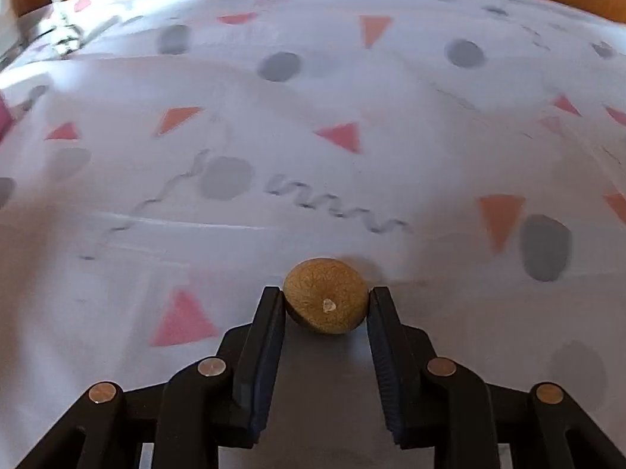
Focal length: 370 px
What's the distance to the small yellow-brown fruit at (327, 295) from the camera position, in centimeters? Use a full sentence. Looking through the camera, the small yellow-brown fruit at (327, 295) is about 11.4 centimeters away.
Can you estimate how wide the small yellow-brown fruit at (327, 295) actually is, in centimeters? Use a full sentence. Side to side, the width of the small yellow-brown fruit at (327, 295) is about 2.7 centimeters.
